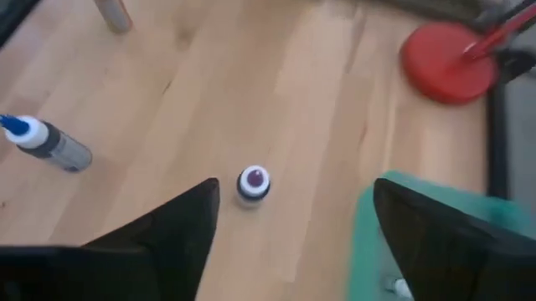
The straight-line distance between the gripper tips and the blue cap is 26.5 cm.
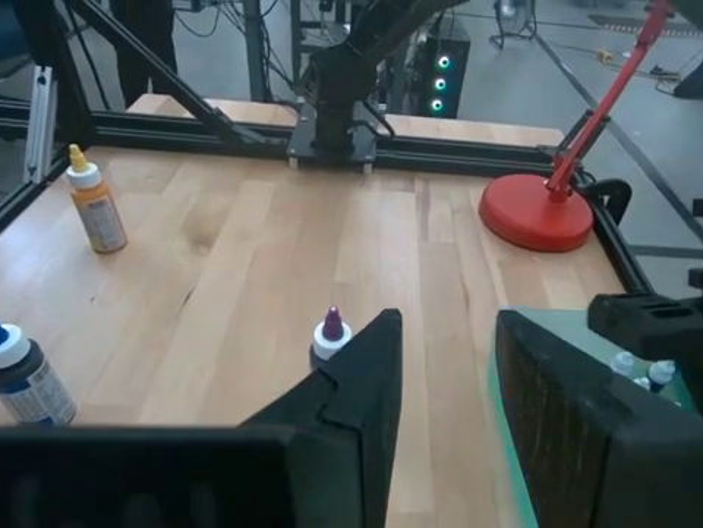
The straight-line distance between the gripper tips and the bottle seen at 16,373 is 34.1 cm.
